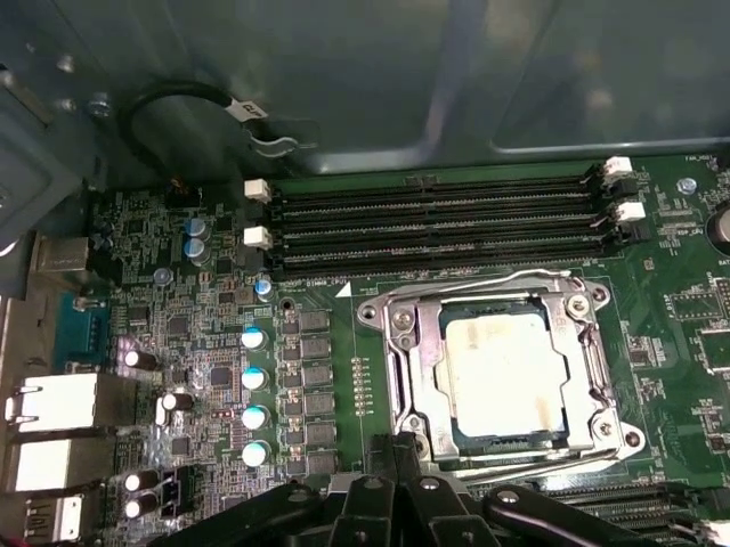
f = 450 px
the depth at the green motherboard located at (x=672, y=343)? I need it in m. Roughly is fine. 0.18
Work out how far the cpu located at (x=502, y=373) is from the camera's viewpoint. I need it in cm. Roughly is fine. 17
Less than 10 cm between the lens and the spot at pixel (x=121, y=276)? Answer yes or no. No
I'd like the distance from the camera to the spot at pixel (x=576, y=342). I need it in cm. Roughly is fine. 17
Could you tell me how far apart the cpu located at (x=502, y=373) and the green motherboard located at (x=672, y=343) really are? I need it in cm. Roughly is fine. 7
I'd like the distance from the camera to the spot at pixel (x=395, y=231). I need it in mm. 190
